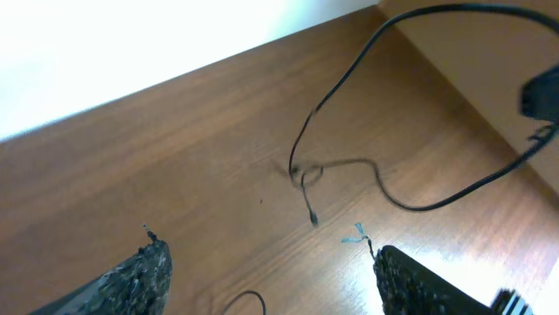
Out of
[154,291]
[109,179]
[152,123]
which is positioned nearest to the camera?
[154,291]

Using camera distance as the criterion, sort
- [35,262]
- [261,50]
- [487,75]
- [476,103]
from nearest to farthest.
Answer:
[35,262]
[261,50]
[487,75]
[476,103]

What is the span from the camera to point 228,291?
44.3 centimetres

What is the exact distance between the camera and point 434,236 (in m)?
0.583

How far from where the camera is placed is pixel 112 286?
6.4cm

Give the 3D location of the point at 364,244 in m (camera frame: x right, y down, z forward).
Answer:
(0.160, 0.163, 0.535)

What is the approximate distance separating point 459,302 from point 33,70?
52.7 cm

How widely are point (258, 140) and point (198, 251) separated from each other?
0.235 m

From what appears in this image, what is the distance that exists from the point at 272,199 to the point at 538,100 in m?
0.436

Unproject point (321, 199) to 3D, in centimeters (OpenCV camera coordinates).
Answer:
(8.1, 8.1, 55.0)

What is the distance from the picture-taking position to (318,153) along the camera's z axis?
0.592 meters

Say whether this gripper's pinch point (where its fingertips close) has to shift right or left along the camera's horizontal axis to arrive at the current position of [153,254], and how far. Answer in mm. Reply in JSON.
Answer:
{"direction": "left", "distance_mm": 36}

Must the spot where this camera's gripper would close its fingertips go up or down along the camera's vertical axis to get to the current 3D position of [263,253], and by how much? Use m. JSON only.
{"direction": "down", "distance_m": 0.127}

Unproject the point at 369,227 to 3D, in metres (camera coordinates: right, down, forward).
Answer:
(0.175, 0.135, 0.553)

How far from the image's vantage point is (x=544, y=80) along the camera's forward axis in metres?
0.116

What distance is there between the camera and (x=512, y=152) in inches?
29.75

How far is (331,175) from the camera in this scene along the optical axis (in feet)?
1.895

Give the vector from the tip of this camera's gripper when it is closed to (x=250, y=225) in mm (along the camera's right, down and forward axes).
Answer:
(-51, 83, 399)

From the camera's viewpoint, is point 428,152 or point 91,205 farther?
point 428,152

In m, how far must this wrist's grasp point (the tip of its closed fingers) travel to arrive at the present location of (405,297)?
0.040

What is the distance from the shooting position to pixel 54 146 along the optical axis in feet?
1.525

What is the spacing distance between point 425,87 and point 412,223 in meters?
0.399

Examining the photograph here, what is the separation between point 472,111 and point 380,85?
0.956 feet

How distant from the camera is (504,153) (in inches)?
29.40

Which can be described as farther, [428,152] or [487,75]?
[487,75]

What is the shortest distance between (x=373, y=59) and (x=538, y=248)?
595 millimetres

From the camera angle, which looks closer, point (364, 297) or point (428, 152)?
point (364, 297)
